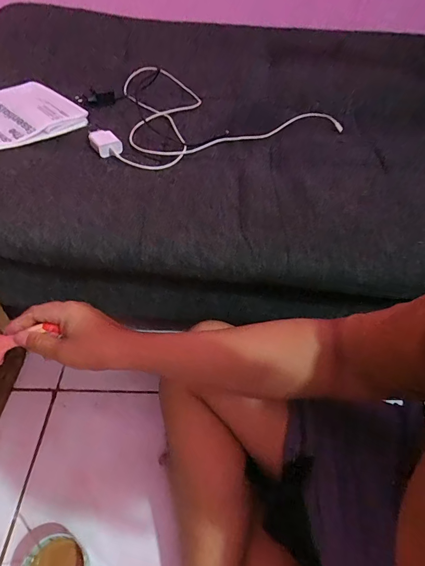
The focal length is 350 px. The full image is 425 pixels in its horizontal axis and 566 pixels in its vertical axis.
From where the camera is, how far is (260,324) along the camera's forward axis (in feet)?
1.345

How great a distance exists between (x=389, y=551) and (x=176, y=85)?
917 mm

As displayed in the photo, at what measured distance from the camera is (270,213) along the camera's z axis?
526 millimetres

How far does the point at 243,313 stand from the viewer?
1.993 ft

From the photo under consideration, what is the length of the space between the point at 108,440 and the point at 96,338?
32.6 centimetres

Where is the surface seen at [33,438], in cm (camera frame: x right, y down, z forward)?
(-31.3, 27.2, 61.7)

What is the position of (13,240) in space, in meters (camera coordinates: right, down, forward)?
(-0.269, -0.058, 0.479)

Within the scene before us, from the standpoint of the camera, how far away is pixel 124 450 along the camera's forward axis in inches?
24.07

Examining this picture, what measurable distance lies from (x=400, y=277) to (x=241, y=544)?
39.8 centimetres

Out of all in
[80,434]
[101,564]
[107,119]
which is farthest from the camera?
[107,119]

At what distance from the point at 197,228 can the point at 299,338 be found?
21.4 centimetres

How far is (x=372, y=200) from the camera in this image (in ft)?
1.908

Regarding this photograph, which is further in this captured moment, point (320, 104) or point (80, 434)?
point (320, 104)

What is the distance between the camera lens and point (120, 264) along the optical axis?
488 millimetres

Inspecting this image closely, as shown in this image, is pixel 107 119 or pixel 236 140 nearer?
pixel 236 140

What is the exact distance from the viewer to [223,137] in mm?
673

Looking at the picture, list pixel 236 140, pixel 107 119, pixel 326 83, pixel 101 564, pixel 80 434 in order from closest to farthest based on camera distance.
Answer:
pixel 101 564, pixel 80 434, pixel 236 140, pixel 107 119, pixel 326 83

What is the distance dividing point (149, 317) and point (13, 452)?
32.5 centimetres

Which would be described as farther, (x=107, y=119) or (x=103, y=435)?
(x=107, y=119)

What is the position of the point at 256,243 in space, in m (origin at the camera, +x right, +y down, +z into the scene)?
(0.061, -0.055, 0.493)

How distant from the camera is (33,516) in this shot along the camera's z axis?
519 millimetres

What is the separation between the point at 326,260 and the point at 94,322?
31.3 cm

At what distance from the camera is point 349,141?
0.737m
